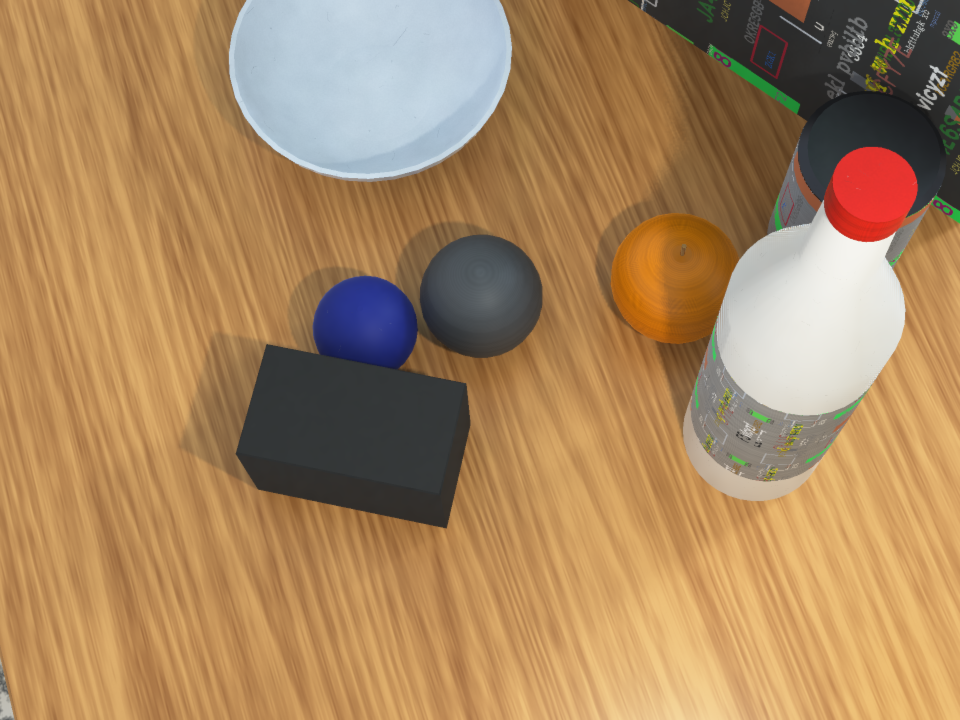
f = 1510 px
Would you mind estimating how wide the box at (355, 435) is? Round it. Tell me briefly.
4 inches wide.
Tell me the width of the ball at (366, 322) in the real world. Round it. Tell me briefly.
Approximately 2 inches.
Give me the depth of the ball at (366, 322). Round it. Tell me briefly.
Somewhere near 31 inches.
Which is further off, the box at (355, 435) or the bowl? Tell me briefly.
The bowl is deeper.
